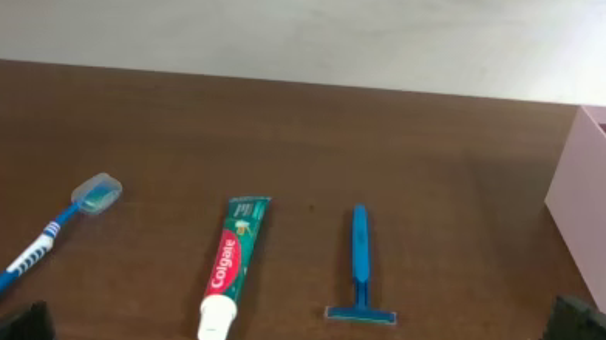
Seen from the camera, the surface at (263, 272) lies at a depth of 35 centimeters.
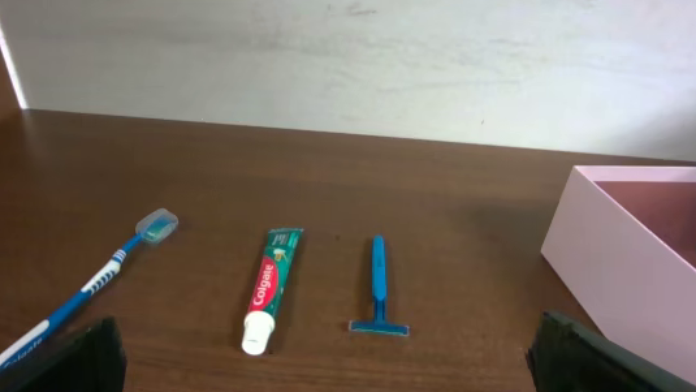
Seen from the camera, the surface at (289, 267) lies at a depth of 35 centimeters.
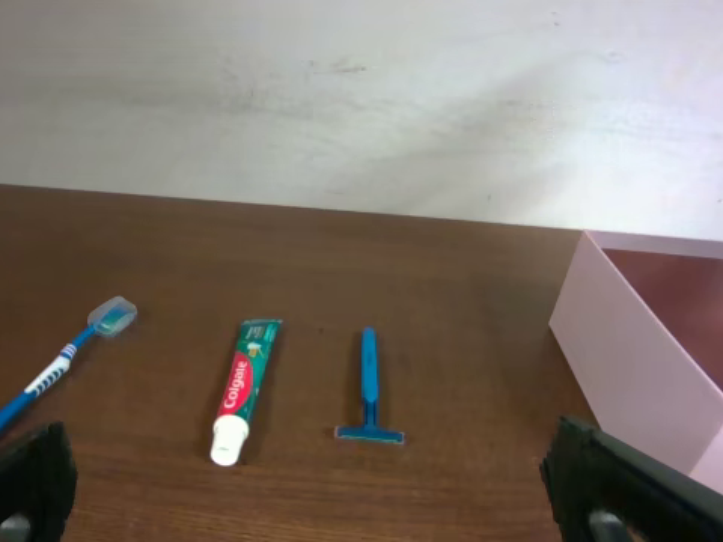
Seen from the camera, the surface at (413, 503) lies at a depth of 28 centimeters.
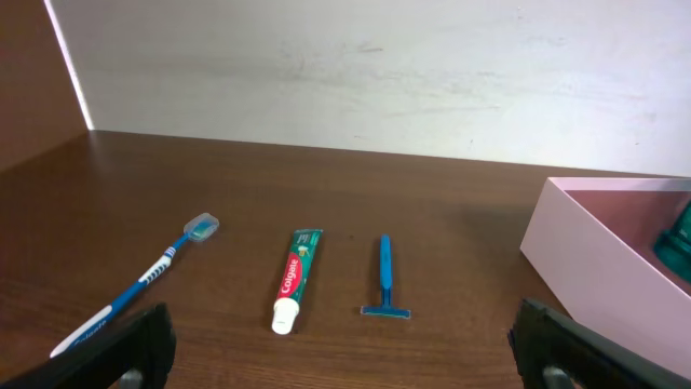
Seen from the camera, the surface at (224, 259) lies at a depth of 36 centimeters.
